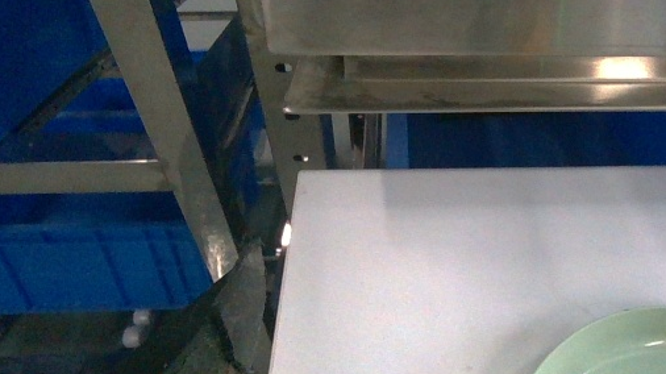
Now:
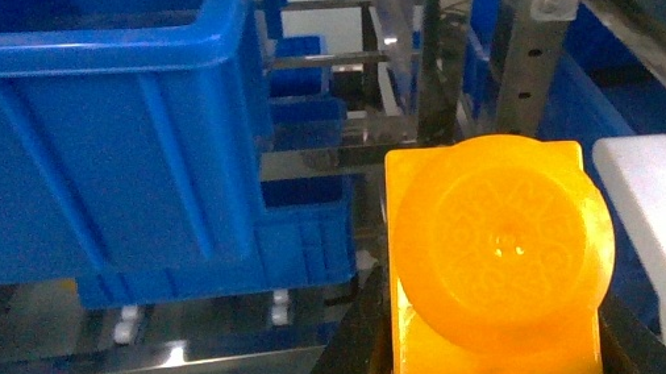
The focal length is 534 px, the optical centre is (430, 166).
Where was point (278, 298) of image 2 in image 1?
[140, 318]
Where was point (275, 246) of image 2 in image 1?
[127, 264]
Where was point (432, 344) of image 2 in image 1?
out of view
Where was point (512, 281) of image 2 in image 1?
out of view
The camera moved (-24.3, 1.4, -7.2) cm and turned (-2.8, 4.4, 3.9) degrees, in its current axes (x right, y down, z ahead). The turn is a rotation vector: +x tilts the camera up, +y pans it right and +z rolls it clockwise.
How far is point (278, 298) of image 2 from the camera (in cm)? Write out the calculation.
Same point in image 1: (140, 318)
Lens distortion: small
Without the rotation = (140, 318) rotated by (2.8, -4.4, -3.9) degrees = (100, 318)
Parallax in x = 100 - 278 = -178 px
Pixels from centre = 100 - 430 = -330 px
Depth = (focal length · move right - pixels from centre · move ahead) / parallax = (534 · (-24.3) - (-330) · (-7.2)) / (-178) = (-12976.2 - 2376) / (-178) = -15352.2 / (-178) = 86.2 cm
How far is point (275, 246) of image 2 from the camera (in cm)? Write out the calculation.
Same point in image 1: (127, 264)
Lens distortion: small
Without the rotation = (127, 264) rotated by (2.8, -4.4, -3.9) degrees = (80, 264)
Parallax in x = 80 - 275 = -195 px
Pixels from centre = 80 - 430 = -350 px
Depth = (focal length · move right - pixels from centre · move ahead) / parallax = (534 · (-24.3) - (-350) · (-7.2)) / (-195) = (-12976.2 - 2520) / (-195) = -15496.2 / (-195) = 79.5 cm
